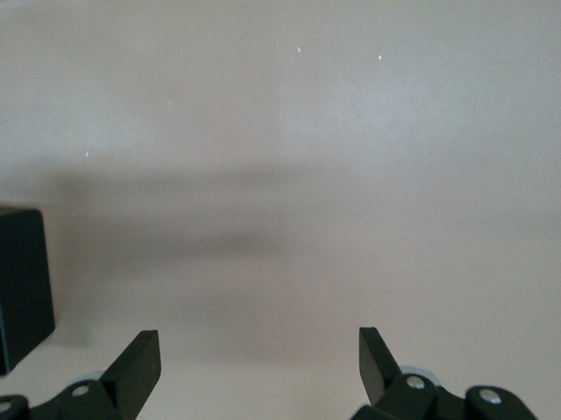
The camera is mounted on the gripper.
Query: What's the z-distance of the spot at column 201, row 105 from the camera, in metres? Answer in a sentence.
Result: The z-distance from the camera to the spot at column 201, row 105 is 0.487 metres.
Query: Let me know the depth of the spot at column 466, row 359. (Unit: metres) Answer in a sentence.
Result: The distance between the lens and the spot at column 466, row 359 is 0.525 metres.
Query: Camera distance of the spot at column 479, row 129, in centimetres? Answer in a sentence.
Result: From the lens, the spot at column 479, row 129 is about 45.3 centimetres away.
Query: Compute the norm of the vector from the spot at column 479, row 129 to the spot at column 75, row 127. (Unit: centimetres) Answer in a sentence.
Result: The spot at column 75, row 127 lies at a distance from the spot at column 479, row 129 of about 58.6 centimetres.
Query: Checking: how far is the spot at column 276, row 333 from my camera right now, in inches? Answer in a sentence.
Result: From the viewpoint of this photo, the spot at column 276, row 333 is 21.7 inches away.
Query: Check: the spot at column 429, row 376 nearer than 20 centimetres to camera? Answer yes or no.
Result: No.
